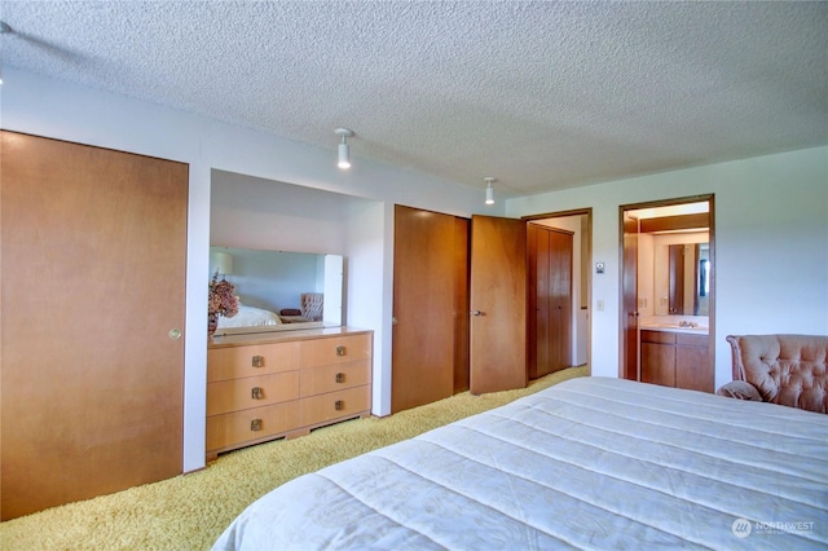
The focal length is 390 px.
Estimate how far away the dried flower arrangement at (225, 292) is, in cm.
286.3
